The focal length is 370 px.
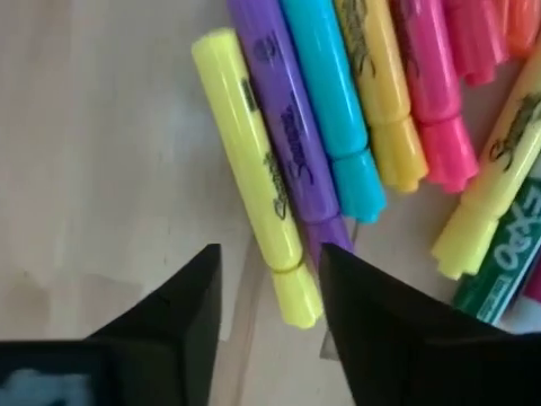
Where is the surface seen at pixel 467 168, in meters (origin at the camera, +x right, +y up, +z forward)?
(0.073, 0.013, 0.142)

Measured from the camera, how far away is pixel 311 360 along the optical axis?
0.569ft

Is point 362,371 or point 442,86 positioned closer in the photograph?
point 362,371

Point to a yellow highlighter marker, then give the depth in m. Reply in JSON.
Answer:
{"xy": [256, 175], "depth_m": 0.138}

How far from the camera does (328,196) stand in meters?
0.143

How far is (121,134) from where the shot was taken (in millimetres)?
148

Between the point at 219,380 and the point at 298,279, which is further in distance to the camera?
the point at 219,380

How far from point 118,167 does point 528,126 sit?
159 mm

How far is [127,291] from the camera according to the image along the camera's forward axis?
163mm

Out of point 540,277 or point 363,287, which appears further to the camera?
point 540,277

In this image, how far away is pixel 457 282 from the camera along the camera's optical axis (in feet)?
0.548

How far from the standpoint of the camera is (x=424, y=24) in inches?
5.13

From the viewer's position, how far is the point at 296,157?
0.140 metres

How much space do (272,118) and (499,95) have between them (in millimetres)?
90

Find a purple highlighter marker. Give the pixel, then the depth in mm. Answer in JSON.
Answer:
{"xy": [291, 124], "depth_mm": 137}

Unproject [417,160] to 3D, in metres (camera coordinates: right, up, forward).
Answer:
(0.054, 0.016, 0.141)

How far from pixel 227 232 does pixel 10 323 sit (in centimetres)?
11.4

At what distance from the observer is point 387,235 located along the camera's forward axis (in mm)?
161

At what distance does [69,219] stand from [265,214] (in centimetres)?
8.7
